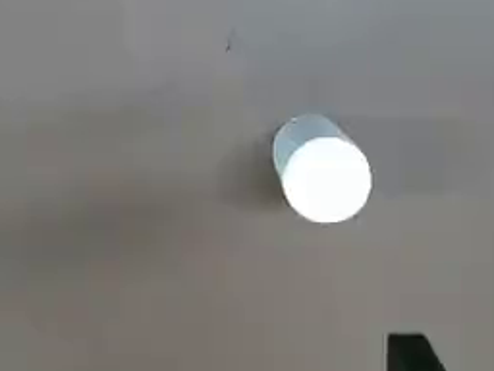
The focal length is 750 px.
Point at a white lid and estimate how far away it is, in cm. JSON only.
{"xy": [325, 182], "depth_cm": 48.2}
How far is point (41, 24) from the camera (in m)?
0.601
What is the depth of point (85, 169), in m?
0.612
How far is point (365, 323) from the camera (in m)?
0.622
